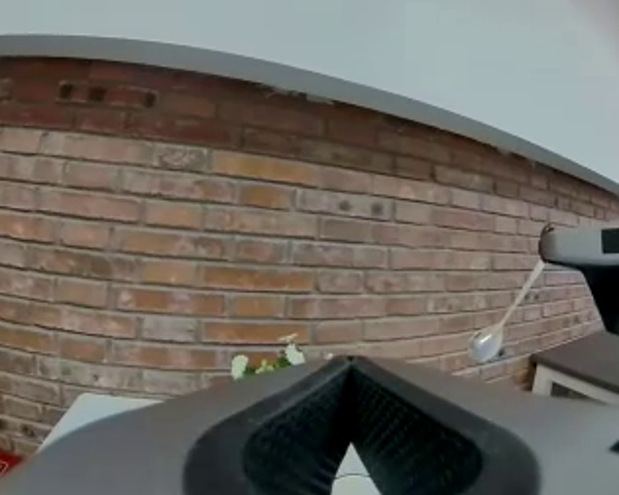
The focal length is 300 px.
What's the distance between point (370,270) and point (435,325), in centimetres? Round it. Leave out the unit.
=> 25
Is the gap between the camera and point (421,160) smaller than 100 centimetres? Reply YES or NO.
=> YES
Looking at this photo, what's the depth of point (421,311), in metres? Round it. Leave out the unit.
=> 0.73
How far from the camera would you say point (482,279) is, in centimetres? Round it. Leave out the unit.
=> 78
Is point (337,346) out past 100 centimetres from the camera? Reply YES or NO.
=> NO
